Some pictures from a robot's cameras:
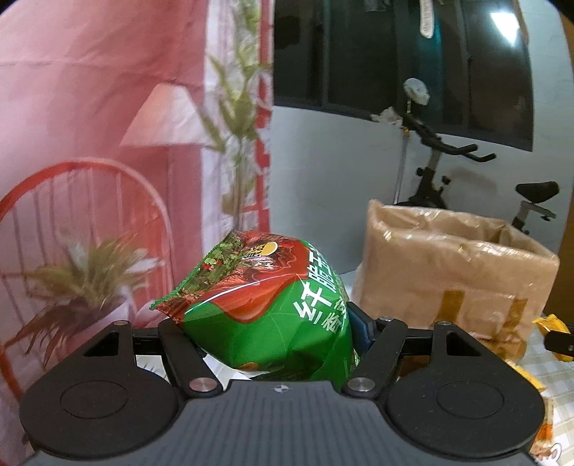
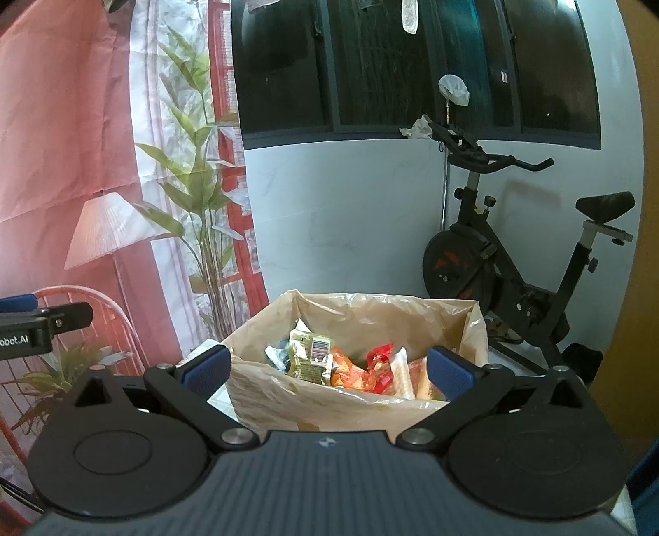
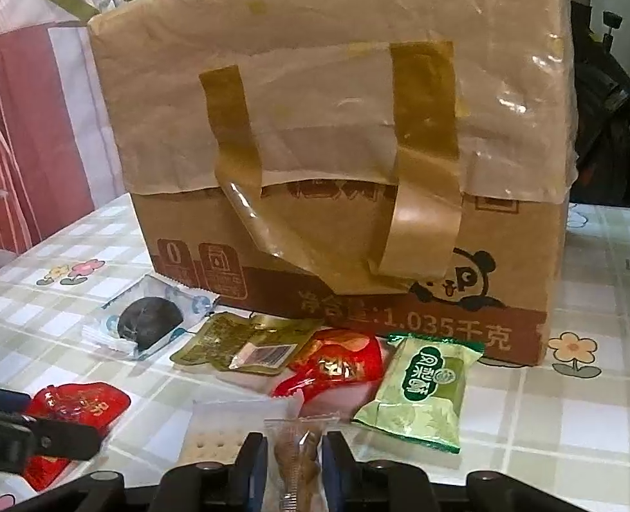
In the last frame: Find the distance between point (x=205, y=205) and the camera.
About 11.7 inches.
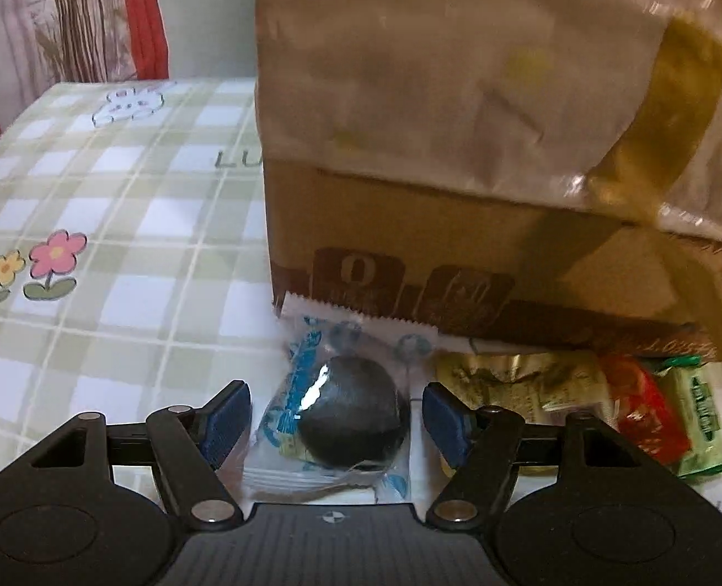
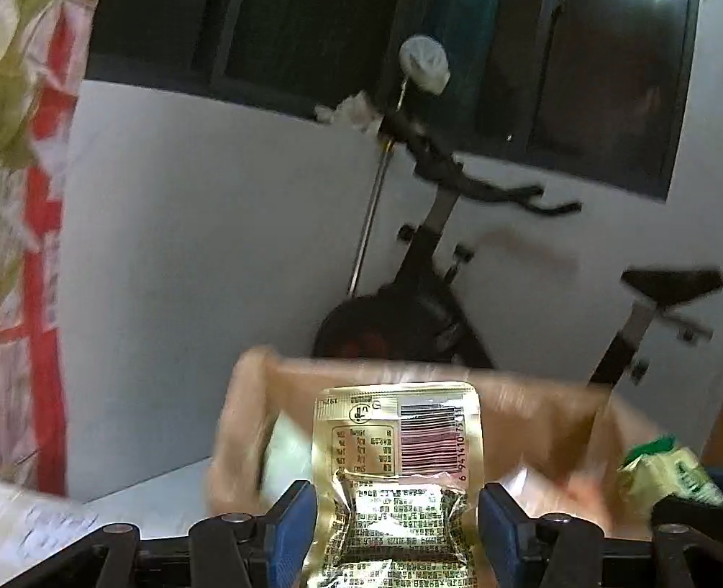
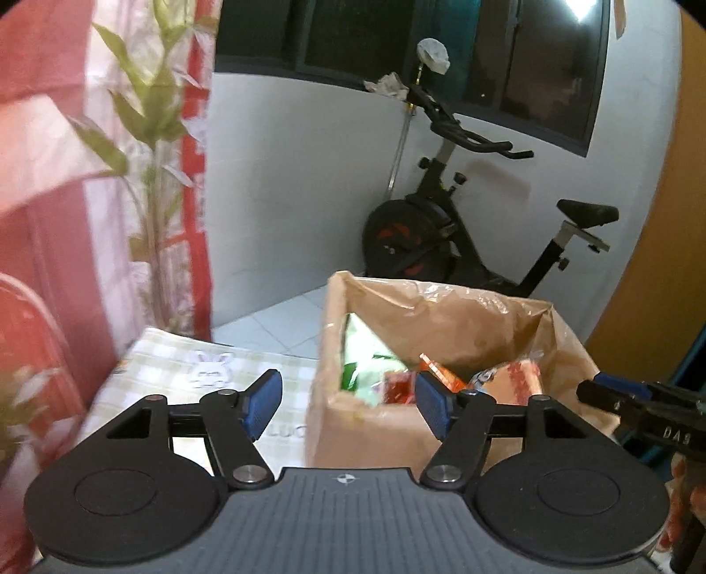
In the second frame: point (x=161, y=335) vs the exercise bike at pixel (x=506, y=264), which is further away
The exercise bike at pixel (x=506, y=264).
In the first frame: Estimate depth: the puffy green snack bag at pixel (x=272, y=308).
About 3.8 inches.
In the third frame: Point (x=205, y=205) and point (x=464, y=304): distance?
About 6.6 inches.
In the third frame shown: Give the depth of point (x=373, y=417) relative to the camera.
About 8.1 inches.
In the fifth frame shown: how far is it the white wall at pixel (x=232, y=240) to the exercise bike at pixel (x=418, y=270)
About 19.2 inches.
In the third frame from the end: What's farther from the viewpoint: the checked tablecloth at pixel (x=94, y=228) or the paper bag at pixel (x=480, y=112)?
The checked tablecloth.
